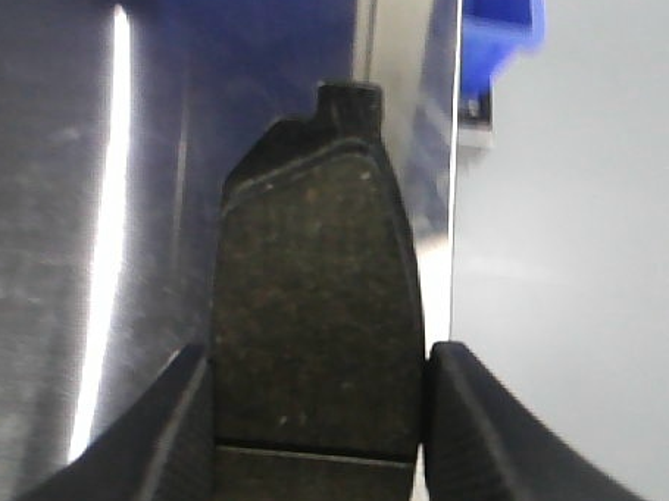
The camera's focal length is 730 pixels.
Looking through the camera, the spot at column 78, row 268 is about 34.7 cm away.
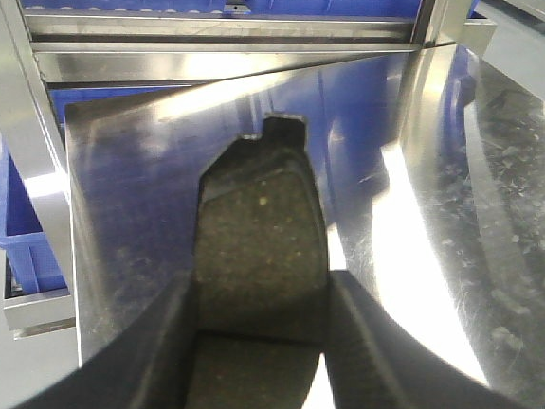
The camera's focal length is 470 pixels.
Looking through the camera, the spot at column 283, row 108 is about 59.9 cm away.
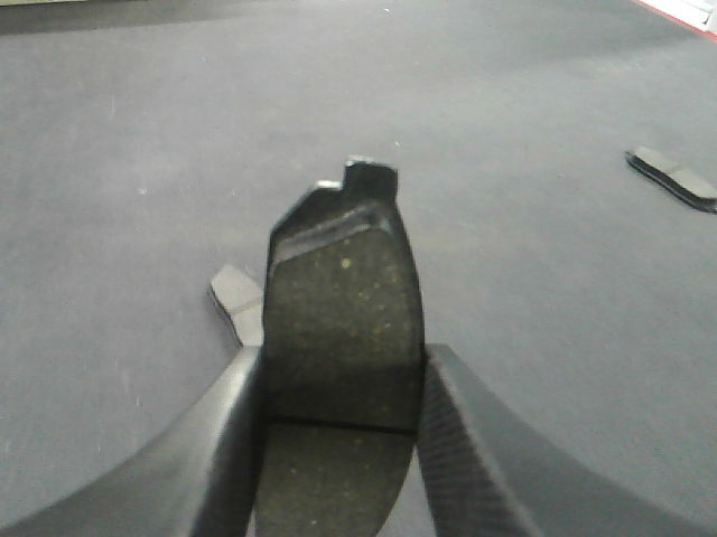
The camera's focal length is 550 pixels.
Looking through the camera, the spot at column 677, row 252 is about 50.9 cm away.
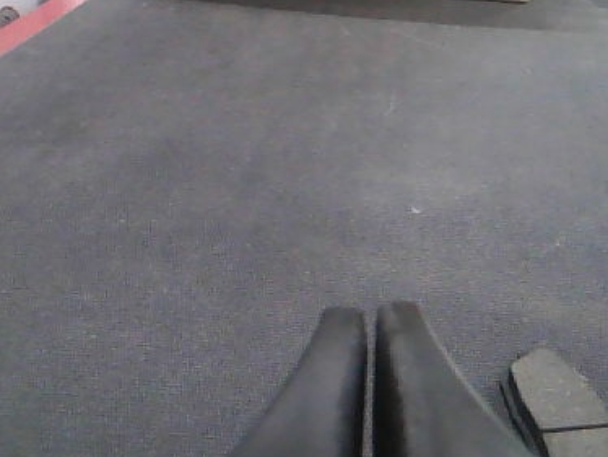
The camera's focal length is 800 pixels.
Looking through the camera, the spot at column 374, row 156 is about 55.9 cm away.
